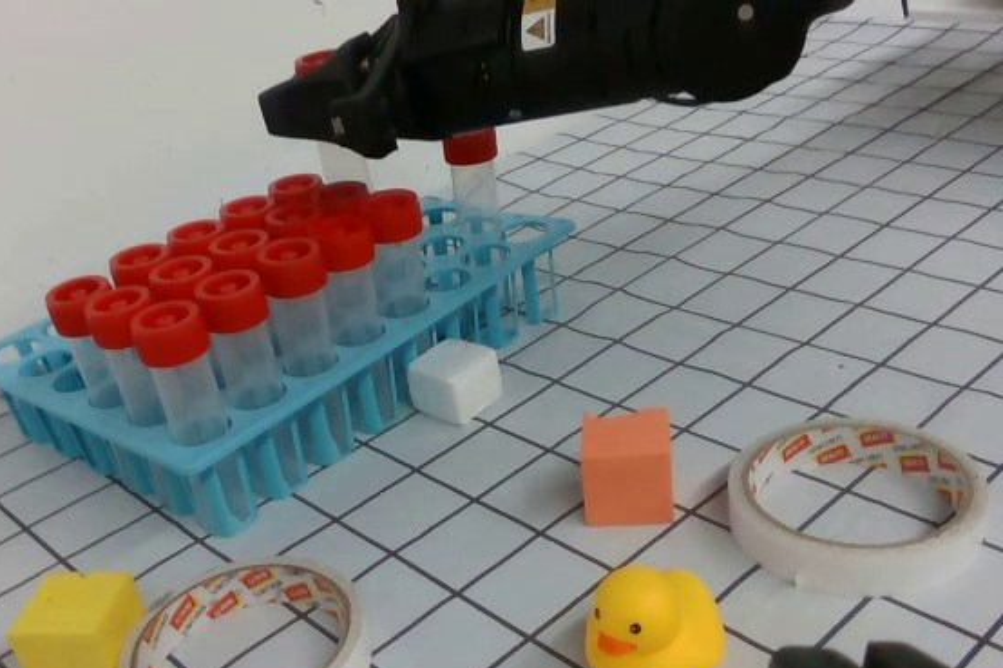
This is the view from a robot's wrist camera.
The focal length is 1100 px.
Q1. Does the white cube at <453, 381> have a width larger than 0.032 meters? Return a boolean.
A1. true

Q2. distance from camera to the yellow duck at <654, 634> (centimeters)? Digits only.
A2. 37.5

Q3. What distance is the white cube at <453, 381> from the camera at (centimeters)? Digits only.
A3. 54.3

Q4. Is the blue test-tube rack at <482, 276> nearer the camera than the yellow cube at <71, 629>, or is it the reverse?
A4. yellow cube

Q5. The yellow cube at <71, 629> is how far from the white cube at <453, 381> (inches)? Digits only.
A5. 8.7

